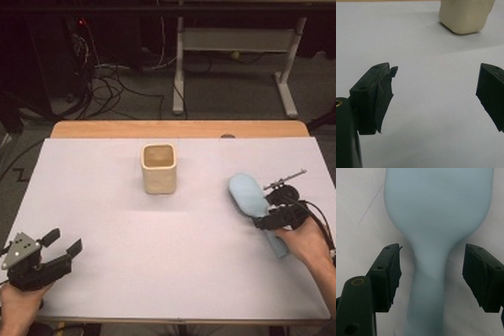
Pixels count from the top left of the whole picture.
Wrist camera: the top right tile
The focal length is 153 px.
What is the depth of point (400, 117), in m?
0.16
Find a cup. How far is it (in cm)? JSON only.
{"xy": [465, 14], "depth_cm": 27.1}
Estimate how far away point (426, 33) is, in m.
0.29
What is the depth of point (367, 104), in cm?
7.5
